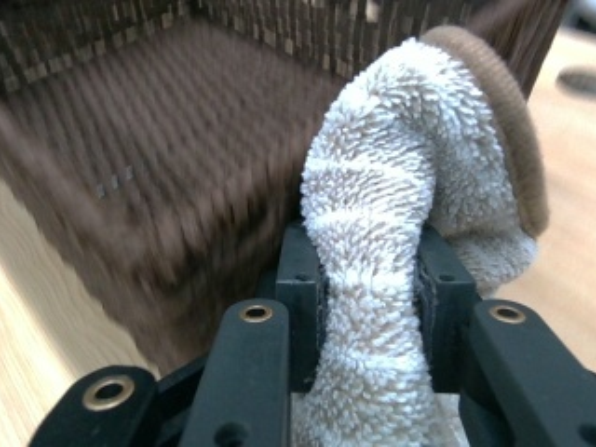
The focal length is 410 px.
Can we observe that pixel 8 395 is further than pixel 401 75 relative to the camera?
Yes

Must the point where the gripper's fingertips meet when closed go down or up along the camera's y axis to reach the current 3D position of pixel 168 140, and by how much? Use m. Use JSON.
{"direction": "up", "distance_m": 0.065}

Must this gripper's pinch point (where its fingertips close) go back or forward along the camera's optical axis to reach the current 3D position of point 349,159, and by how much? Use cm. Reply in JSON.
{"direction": "back", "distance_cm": 2.3}

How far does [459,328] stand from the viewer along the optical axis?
0.247 feet

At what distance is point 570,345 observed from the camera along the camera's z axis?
0.184 meters

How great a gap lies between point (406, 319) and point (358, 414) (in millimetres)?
21

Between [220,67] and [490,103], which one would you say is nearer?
[490,103]

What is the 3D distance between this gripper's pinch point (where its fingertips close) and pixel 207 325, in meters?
0.046

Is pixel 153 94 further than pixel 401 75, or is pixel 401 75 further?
pixel 153 94

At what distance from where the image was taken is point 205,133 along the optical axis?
293mm

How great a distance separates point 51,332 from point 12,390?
29mm

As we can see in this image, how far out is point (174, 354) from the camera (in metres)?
0.128

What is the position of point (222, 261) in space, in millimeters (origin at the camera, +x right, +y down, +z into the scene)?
(-17, 9, 94)

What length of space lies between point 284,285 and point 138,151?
0.793ft

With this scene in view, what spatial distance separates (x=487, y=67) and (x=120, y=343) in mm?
200

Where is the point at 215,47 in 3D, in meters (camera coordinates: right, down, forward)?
(-0.075, -0.160, 0.372)

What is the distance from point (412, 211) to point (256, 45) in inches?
12.96

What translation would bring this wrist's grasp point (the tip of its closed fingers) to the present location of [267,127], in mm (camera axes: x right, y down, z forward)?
(-37, -75, 180)

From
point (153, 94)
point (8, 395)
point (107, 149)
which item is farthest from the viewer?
point (153, 94)

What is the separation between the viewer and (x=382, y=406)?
7.6 centimetres

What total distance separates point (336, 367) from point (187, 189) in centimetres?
19.9

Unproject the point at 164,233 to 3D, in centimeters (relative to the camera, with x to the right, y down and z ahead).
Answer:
(-3.3, 0.3, 10.2)

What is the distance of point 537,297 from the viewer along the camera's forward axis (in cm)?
20.3

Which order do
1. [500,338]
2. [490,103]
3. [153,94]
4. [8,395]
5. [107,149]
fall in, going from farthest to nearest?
[153,94], [107,149], [8,395], [490,103], [500,338]

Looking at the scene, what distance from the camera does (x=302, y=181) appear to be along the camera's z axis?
0.098m

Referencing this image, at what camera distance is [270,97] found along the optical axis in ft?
1.033

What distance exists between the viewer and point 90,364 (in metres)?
0.199
